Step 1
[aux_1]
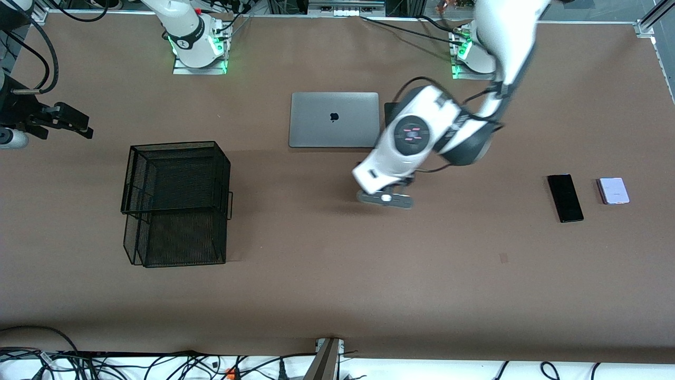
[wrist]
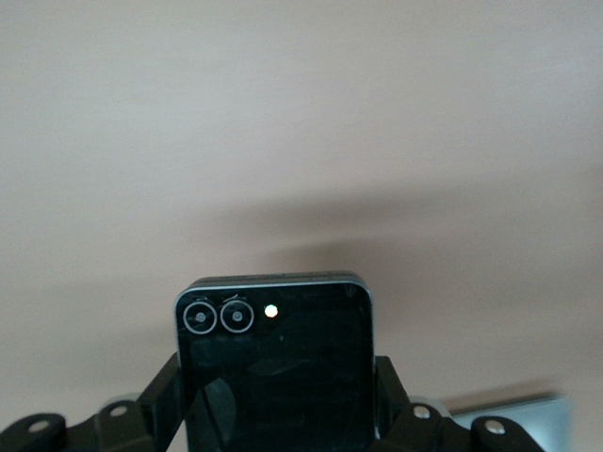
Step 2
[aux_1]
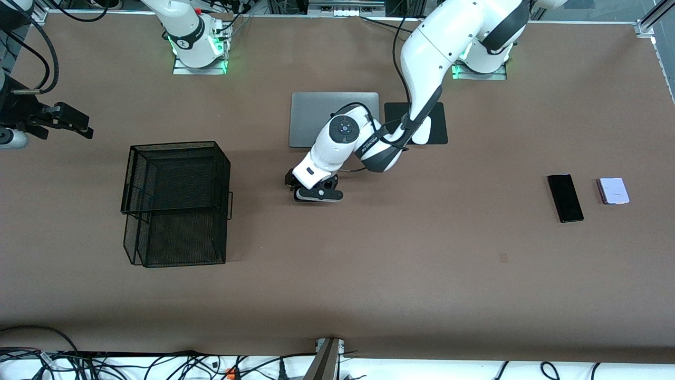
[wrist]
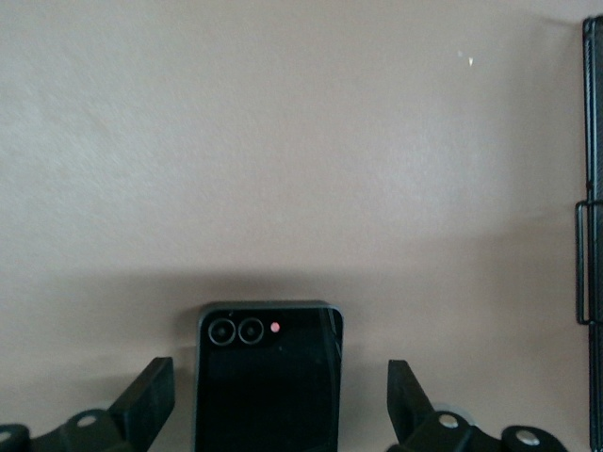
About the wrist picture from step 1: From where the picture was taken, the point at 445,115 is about 28.9 centimetres away.
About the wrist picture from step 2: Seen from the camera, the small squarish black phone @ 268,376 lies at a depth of 16.2 centimetres.
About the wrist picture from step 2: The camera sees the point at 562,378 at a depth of 24.9 centimetres.
